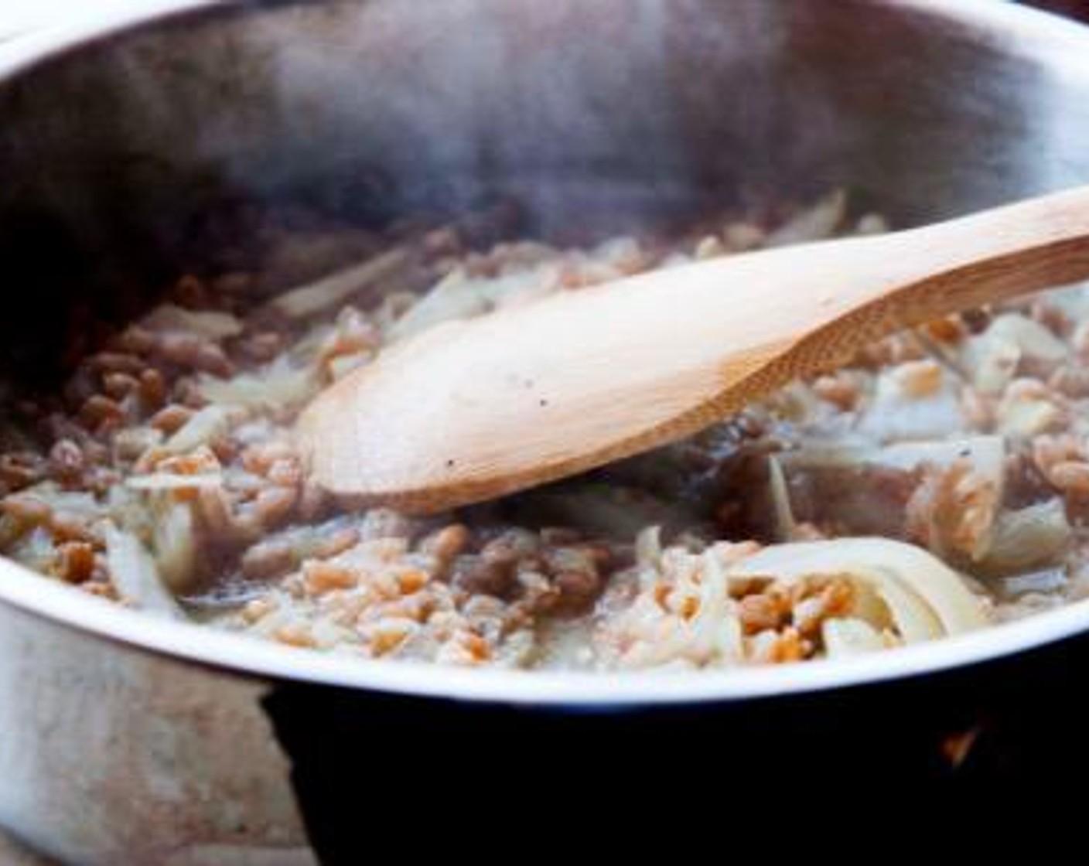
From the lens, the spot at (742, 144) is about 61.5 centimetres away.
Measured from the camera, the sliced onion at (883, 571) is 46.8 centimetres away.
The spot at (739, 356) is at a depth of 49.7 centimetres.
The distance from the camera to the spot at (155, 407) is 56.2 centimetres.
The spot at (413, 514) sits 51.7 centimetres from the camera.
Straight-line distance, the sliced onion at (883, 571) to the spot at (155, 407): 17.9 centimetres.
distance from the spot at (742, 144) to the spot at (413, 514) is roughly 15.1 centimetres
